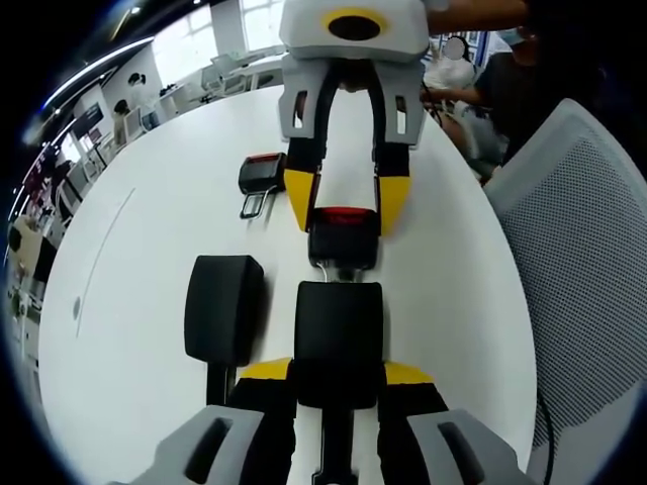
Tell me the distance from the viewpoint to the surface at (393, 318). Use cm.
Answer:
14.8 cm.
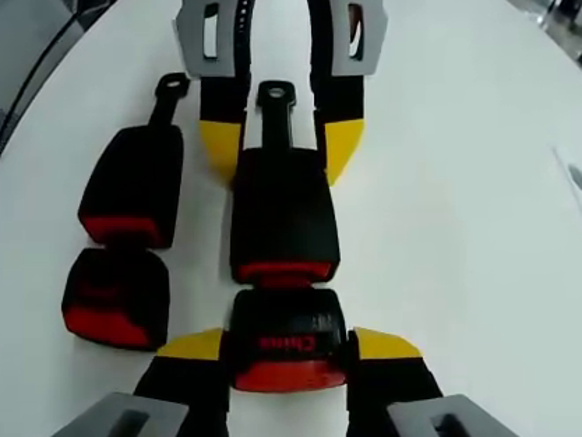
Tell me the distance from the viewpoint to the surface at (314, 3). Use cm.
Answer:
11.0 cm.
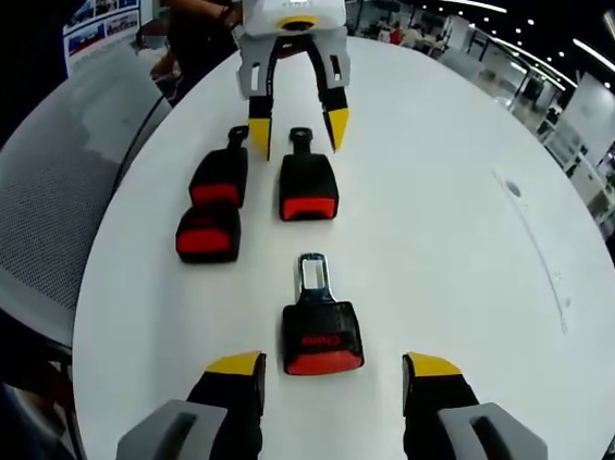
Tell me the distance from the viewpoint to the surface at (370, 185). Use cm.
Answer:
24.5 cm.
